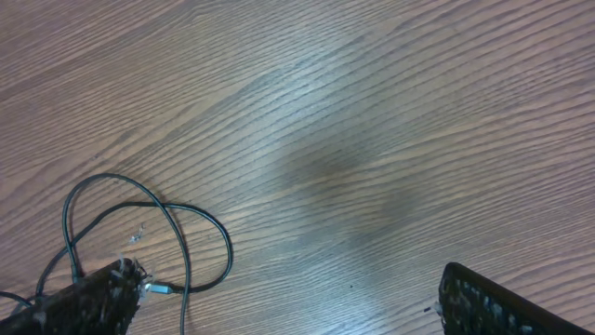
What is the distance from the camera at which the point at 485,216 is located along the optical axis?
31.0 centimetres

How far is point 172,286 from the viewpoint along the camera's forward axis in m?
0.343

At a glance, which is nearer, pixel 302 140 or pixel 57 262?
pixel 302 140

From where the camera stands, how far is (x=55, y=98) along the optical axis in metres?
0.331

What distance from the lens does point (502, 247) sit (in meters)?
0.312

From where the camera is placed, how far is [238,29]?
31.0 cm

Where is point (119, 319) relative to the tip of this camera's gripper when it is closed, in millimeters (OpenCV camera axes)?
(-47, 7, -14)

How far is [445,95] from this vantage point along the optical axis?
0.989ft

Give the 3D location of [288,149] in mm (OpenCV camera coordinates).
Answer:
(-7, -18, 318)

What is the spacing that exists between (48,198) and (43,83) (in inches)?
5.11

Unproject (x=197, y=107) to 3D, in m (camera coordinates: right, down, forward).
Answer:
(-0.104, -0.062, 0.321)

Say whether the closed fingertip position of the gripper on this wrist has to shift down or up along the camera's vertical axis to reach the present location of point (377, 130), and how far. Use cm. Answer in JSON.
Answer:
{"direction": "up", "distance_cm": 7.1}

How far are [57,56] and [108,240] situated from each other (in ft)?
0.693

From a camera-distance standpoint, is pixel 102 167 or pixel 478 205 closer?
pixel 478 205

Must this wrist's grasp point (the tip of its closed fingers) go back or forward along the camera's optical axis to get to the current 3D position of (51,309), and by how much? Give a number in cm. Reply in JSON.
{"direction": "back", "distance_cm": 3.2}

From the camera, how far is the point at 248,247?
0.331 metres

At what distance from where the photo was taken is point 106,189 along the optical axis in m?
0.337

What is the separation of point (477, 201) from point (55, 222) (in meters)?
0.468

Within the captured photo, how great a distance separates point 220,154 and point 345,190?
0.452 ft

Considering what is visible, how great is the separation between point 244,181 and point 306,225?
0.266ft

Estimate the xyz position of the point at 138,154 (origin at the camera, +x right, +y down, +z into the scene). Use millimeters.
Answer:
(-172, -13, 330)

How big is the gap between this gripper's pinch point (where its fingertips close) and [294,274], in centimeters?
25.1

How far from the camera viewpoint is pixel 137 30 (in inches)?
12.51

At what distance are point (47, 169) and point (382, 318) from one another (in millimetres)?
411
